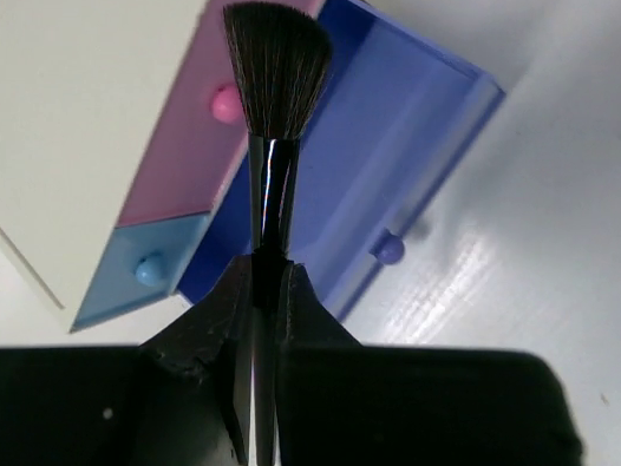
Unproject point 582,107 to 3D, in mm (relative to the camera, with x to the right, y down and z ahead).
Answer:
(150, -69, 260)

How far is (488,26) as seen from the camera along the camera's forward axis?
10.83 inches

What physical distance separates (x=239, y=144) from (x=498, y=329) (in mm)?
199

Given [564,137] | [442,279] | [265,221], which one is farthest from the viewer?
[442,279]

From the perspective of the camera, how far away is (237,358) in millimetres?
74

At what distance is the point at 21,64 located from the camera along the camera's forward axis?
0.242m

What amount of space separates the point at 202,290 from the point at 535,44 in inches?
10.44

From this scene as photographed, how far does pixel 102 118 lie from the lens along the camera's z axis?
217mm

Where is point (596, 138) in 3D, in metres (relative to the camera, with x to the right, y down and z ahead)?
(0.157, -0.052, 0.259)

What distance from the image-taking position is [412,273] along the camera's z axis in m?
0.321

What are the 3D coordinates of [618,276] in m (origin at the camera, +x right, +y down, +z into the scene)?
(0.171, 0.024, 0.265)

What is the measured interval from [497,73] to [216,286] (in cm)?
23.6

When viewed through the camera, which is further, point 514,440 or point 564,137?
point 564,137

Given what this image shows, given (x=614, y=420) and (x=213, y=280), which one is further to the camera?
(x=213, y=280)

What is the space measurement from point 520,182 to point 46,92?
0.890 ft

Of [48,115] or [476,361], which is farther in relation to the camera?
[48,115]

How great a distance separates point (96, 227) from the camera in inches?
9.11

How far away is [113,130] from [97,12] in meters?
0.055

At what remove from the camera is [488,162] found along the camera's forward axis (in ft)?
0.942

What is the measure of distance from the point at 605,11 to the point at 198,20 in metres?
0.214

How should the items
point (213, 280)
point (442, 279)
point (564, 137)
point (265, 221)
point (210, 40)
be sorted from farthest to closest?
point (213, 280) > point (442, 279) > point (564, 137) > point (210, 40) > point (265, 221)

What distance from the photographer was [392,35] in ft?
0.982

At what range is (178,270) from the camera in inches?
12.13
